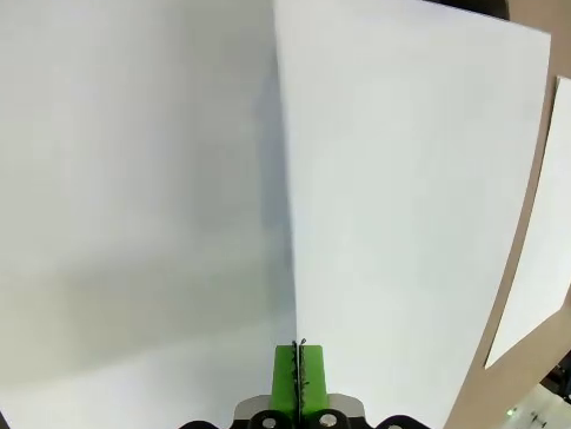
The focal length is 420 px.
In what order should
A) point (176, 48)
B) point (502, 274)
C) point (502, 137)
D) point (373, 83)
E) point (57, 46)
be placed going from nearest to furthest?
point (57, 46) < point (176, 48) < point (373, 83) < point (502, 137) < point (502, 274)

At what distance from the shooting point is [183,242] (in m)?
0.159

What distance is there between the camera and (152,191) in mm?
146

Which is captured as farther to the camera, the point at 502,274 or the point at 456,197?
the point at 502,274

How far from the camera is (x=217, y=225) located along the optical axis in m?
0.165

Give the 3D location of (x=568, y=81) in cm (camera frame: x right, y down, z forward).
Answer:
(24.8, -12.3, 30.6)

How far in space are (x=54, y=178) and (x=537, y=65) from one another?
312 mm

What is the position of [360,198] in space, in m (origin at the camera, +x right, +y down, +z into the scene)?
(0.036, -0.008, 0.200)

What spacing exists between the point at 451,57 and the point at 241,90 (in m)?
0.121

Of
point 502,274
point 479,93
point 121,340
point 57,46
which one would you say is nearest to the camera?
point 57,46

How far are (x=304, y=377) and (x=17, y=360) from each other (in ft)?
0.360

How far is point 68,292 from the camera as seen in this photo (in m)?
0.139

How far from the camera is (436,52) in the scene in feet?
0.642

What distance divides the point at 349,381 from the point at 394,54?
0.622 ft

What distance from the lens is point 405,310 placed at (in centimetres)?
25.8

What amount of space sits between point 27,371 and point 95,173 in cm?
8.3

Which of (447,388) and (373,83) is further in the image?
(447,388)

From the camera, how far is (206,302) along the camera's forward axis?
0.174 meters

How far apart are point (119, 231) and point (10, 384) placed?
78mm

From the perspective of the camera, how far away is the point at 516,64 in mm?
244

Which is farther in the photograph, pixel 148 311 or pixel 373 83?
pixel 373 83

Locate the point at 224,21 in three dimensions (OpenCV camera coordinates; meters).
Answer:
(-0.021, -0.068, 0.139)

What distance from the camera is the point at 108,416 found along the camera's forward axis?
0.164m
